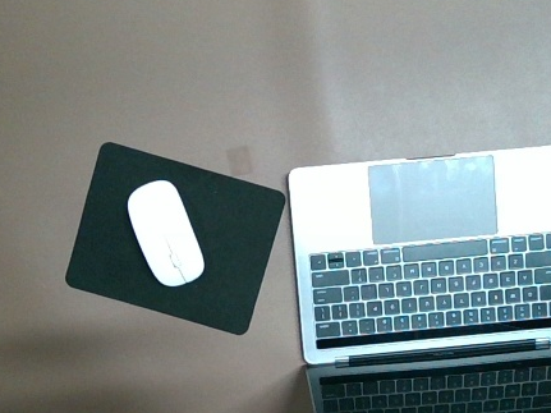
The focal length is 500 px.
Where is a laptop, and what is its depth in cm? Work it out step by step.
Position in the image: (436, 255)
Endpoints: (429, 157), (446, 354)
Apparent size = √((446 - 429)² + (354 - 157)²) = 198 px
Actual size ≈ 21.3 cm
Depth = focal length · actual size / apparent size = 500 · 21.3 / 198 = 53.8 cm
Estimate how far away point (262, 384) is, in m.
0.547
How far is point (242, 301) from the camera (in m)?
0.540
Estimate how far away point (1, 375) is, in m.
0.547
